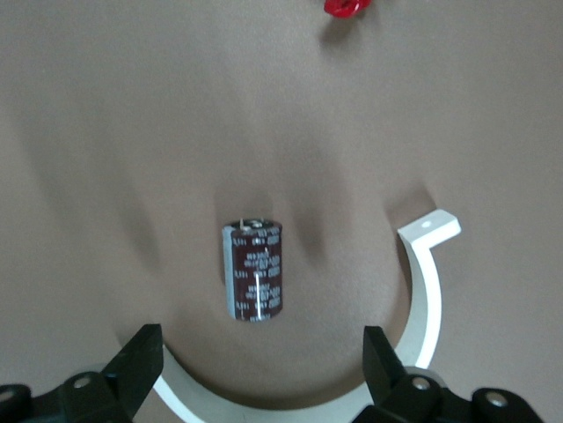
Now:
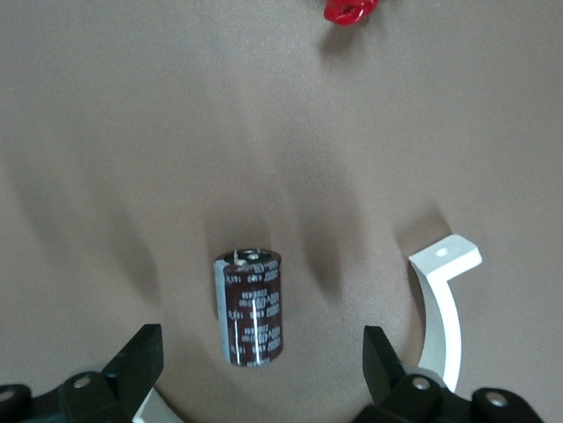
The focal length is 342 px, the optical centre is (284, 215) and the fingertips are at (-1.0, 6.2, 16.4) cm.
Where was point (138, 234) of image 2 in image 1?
[152, 205]
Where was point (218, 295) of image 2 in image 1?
[225, 257]
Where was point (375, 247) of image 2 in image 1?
[367, 220]
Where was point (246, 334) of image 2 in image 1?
[250, 291]
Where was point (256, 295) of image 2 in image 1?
[259, 257]
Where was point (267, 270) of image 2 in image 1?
[270, 235]
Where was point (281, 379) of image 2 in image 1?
[280, 337]
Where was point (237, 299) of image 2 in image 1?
[242, 259]
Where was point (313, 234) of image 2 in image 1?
[311, 207]
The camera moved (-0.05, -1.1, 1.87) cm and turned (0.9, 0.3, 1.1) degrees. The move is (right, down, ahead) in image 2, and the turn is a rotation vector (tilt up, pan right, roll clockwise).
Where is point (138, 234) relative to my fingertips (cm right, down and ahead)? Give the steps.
Match in image 1: (152, 205)
Lens distortion: small
Corrected for the turn = (152, 205) rotated by (-0.9, -0.3, -1.1) degrees = (150, 213)
Shift in y = 213 - 234 = -21 px
Pixels from centre = 213 - 215 = -2 px
Depth = (focal length × move down - pixels from centre × move ahead) / shift = (342 × (-1.1) - (-2) × 1.87) / (-21) = (-376.2 - (-3.74)) / (-21) = -372.46 / (-21) = 17.7 cm
Right of the camera = (x - centre x) × depth / focal length = (138 - 284) × 17.7 / 342 = -7.6 cm
Down from the camera = (y - centre y) × depth / focal length = (234 - 215) × 17.7 / 342 = 1.0 cm
Offset = (right, down, depth) - fingertips = (-7.6, 1.0, 17.7) - (-1.0, 6.2, 16.4) = (-6.6, -5.2, 1.3) cm
Between the fingers? no
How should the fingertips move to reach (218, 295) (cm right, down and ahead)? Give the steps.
Match in image 1: (225, 257)
Lens distortion: small
Corrected for the turn = (225, 257) rotated by (-0.9, -0.3, -1.1) degrees = (224, 264)
Shift in y = 264 - 295 = -31 px
Pixels from centre = 264 - 215 = 49 px
Depth = (focal length × move down - pixels from centre × move ahead) / shift = (342 × (-1.1) - 49 × 1.87) / (-31) = (-376.2 - 91.63) / (-31) = -467.83 / (-31) = 15.1 cm
Right of the camera = (x - centre x) × depth / focal length = (218 - 284) × 15.1 / 342 = -2.9 cm
Down from the camera = (y - centre y) × depth / focal length = (295 - 215) × 15.1 / 342 = 3.5 cm
Offset = (right, down, depth) - fingertips = (-2.9, 3.5, 15.1) - (-1.0, 6.2, 16.4) = (-1.9, -2.7, -1.3) cm
Between the fingers? no
